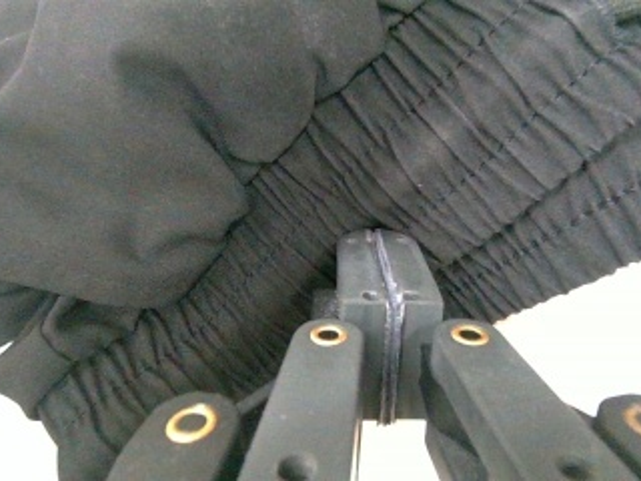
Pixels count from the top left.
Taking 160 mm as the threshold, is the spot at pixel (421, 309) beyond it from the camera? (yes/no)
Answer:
no
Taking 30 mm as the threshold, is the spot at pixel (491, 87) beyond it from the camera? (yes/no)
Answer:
yes
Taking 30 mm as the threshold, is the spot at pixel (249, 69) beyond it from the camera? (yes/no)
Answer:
yes
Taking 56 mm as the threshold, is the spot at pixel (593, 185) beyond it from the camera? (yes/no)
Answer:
yes
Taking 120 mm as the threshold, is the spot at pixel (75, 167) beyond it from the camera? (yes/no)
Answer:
no
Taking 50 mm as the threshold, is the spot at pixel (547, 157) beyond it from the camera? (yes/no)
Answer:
yes
